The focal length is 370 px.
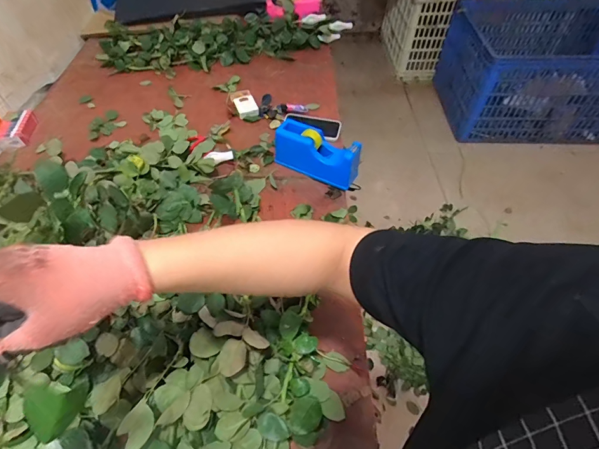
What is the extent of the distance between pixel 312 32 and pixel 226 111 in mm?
543

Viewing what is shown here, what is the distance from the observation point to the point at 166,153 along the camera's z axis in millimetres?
925

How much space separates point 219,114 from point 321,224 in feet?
2.76

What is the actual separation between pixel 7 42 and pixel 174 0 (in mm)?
876

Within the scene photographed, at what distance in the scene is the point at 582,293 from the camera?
20.5 cm

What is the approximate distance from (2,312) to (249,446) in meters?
0.37

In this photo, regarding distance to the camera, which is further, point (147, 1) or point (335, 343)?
point (147, 1)

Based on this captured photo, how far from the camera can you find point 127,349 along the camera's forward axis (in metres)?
0.60

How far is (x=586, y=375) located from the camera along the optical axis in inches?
7.61

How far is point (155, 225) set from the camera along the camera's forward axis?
29.15 inches

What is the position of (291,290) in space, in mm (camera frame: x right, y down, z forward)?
(-9, 64, 353)

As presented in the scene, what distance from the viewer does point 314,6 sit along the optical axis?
1.46 meters

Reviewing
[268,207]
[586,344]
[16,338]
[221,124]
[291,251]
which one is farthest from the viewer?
[221,124]

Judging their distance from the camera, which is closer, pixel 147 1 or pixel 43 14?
pixel 43 14

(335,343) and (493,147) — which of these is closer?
(335,343)

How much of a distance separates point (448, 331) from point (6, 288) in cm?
30.5

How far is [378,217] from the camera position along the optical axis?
2066mm

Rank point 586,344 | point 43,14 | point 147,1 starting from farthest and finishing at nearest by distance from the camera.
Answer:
point 147,1 → point 43,14 → point 586,344

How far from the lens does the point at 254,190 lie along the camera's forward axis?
2.837 feet

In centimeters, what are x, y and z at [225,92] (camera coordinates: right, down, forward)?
(-24.0, -42.2, 115.6)

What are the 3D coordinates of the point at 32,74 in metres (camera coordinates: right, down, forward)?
(-0.902, -0.508, 1.158)

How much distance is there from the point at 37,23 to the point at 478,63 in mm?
2376

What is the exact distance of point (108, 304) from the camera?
0.826ft
